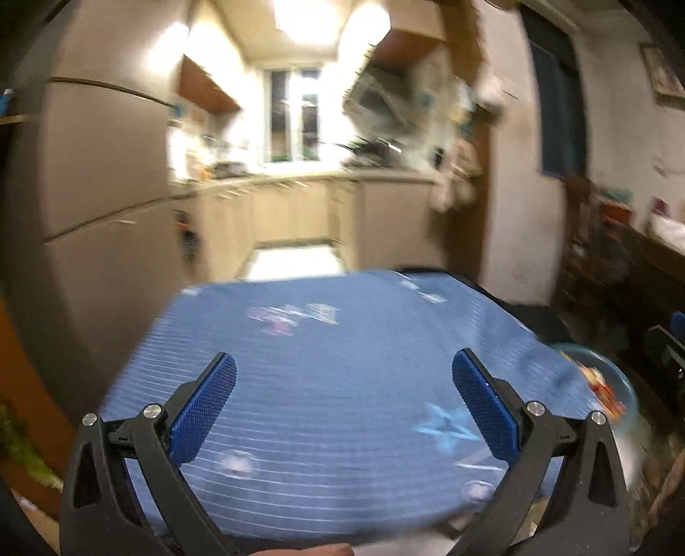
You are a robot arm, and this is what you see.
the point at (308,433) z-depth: 0.256 metres.
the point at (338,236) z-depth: 2.212 metres.
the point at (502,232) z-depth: 1.099 metres.
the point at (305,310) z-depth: 0.508 metres.
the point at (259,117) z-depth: 2.513 metres.
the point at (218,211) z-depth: 1.420 metres.
